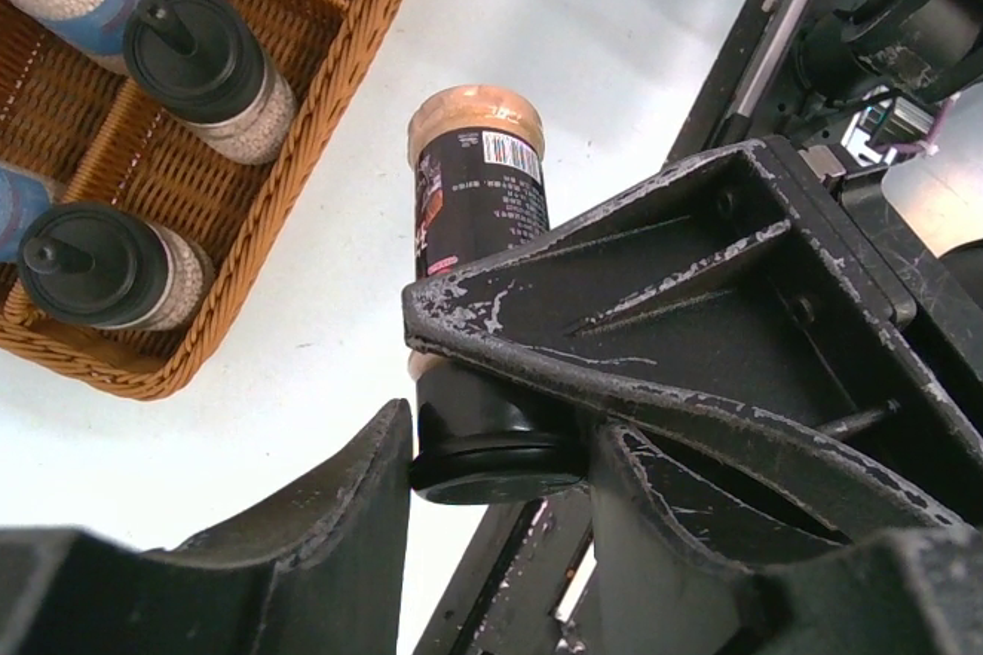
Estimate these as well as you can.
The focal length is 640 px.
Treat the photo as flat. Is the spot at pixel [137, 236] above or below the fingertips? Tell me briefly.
The spot at pixel [137, 236] appears above the fingertips in the photo.
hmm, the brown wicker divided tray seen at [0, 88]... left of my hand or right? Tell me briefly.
Left, judging by the image.
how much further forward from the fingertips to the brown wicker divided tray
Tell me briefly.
Roughly 11.2 in.
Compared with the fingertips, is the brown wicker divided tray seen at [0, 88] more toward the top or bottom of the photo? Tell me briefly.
The brown wicker divided tray seen at [0, 88] is nearer the top of the photo than the fingertips.
